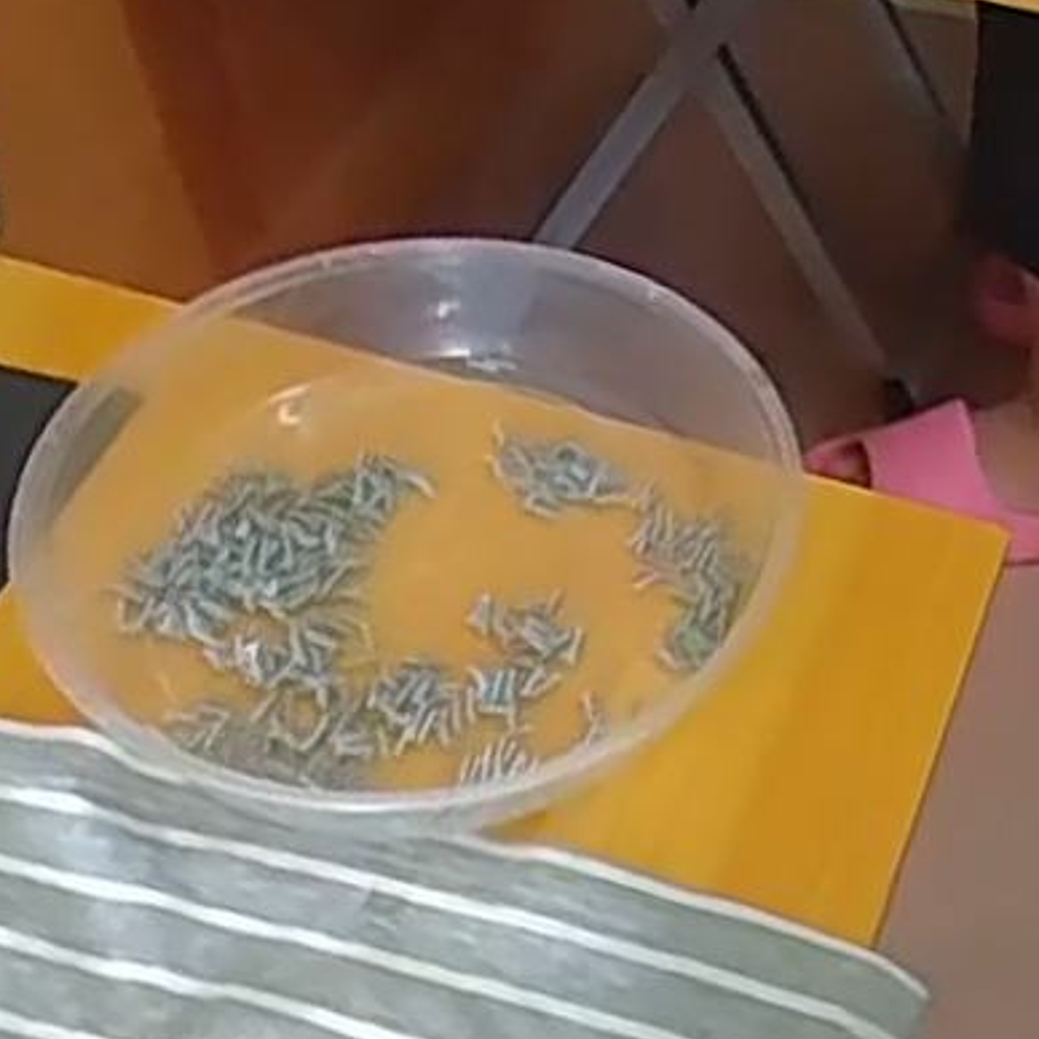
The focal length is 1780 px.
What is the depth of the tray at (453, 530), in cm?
55.2
